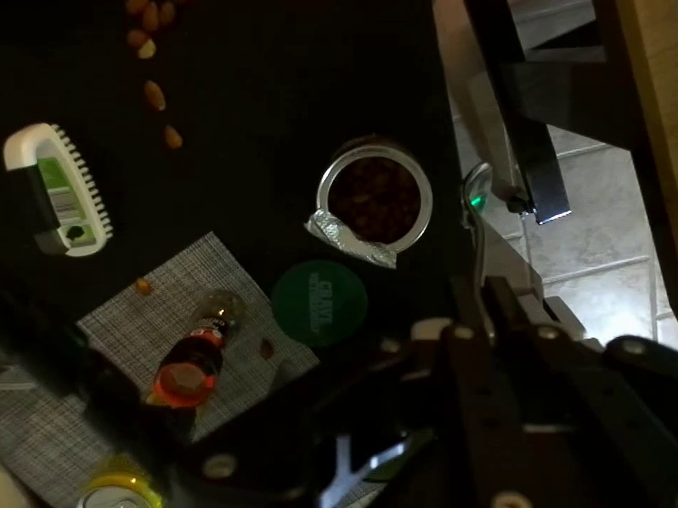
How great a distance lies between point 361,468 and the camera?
11.5cm

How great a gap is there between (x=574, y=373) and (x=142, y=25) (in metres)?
0.41

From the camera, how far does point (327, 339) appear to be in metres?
0.48

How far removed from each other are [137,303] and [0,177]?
0.15m

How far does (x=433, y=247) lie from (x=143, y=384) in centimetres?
30.7

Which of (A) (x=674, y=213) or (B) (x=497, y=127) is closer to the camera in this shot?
(A) (x=674, y=213)

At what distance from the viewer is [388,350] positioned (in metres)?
0.12

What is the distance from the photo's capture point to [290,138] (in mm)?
431

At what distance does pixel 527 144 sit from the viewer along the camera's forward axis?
102.6cm

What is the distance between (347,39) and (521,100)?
0.57m

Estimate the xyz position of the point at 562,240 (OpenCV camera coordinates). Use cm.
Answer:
(54.7, -3.4, 123.0)

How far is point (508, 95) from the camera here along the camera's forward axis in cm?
96.6

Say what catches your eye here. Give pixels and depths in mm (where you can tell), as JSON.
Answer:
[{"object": "spoon", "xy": [479, 188]}, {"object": "green round lid", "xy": [319, 304], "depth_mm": 473}, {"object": "white brush", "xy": [90, 204], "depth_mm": 434}]

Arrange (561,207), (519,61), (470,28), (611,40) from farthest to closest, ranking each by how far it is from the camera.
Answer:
1. (561,207)
2. (470,28)
3. (519,61)
4. (611,40)

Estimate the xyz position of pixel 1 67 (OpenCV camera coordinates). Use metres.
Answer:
(-0.259, -0.144, 0.423)

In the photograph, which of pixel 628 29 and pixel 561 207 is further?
pixel 561 207

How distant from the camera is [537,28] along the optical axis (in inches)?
37.32

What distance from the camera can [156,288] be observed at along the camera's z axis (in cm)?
48.0
